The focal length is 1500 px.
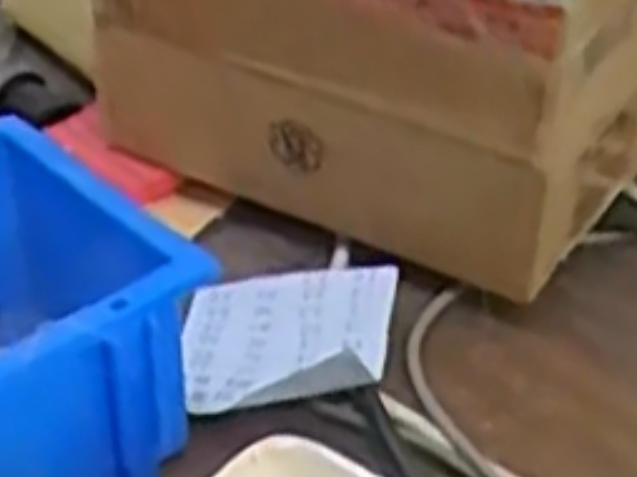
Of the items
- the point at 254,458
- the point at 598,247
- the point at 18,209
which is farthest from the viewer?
the point at 598,247

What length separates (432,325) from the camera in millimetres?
555

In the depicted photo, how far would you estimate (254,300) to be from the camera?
0.561m

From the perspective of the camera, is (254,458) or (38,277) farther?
(38,277)

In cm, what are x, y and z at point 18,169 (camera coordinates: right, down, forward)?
(-10.7, -2.5, 52.6)

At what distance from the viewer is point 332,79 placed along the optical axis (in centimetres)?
53.8

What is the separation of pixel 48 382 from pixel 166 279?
0.156ft

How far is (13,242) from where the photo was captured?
0.534 m

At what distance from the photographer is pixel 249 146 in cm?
60.0

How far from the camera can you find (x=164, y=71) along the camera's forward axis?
2.006ft

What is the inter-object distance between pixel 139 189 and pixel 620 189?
7.96 inches

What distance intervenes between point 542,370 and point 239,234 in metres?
0.142

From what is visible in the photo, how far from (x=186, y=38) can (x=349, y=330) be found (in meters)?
0.142

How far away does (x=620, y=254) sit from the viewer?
1.941 ft

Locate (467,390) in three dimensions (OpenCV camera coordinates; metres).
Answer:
(0.052, 0.053, 0.530)

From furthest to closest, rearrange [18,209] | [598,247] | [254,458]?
[598,247] > [18,209] > [254,458]

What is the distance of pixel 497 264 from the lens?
0.533 meters

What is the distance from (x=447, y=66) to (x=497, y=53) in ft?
0.085

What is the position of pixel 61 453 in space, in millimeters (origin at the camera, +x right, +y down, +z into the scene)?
(-79, 66, 455)

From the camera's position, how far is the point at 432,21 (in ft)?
1.664

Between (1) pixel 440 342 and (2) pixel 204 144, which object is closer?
(1) pixel 440 342

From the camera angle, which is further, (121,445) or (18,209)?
(18,209)

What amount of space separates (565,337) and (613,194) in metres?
0.066
